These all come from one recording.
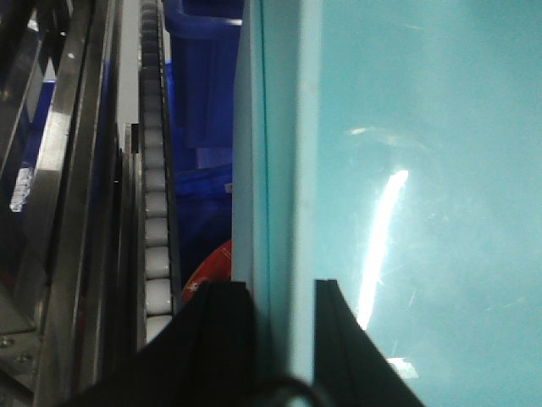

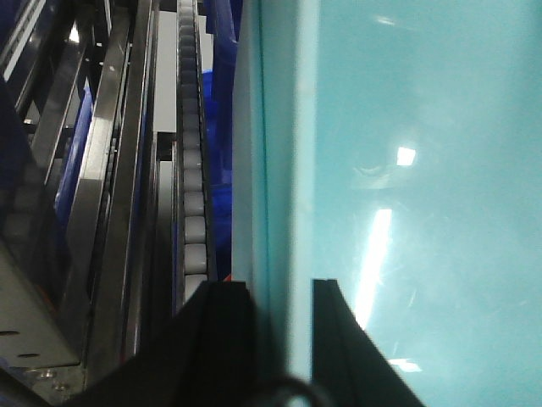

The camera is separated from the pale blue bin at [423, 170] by 197 millimeters.
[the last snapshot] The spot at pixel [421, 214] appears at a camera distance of 193 millimeters.
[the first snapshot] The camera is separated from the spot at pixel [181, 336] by 81 millimeters.
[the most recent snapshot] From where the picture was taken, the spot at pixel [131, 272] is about 405 millimeters away.
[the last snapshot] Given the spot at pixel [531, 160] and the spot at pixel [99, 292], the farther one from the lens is the spot at pixel [99, 292].
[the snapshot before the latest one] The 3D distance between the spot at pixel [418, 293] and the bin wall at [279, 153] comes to 130 millimeters.
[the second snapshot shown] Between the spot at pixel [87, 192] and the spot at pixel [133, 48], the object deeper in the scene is the spot at pixel [133, 48].
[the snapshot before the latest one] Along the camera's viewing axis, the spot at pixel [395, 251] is 197 millimeters out.
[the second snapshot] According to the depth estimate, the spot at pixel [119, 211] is 432 millimeters from the camera.
